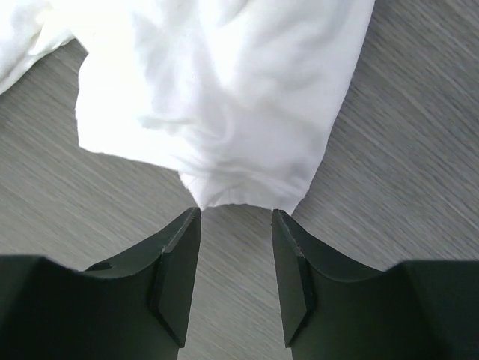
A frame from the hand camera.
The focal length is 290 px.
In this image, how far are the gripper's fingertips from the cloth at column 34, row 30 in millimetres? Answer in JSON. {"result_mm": 133}
